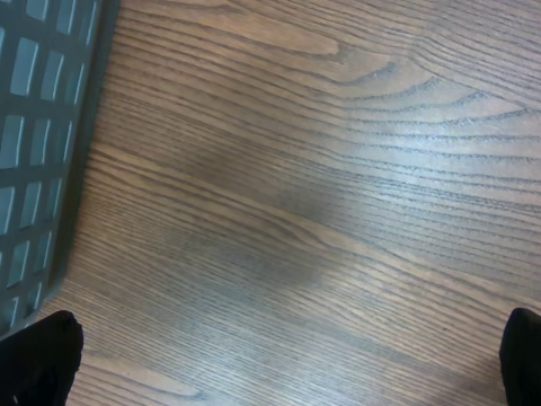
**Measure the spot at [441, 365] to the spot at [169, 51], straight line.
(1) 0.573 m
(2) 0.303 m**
(2)

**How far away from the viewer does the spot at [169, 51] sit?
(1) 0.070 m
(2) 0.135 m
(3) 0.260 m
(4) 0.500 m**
(3)

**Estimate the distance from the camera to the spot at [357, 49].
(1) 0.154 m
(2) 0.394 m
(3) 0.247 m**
(3)

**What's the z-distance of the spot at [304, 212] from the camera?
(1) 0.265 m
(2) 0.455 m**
(1)

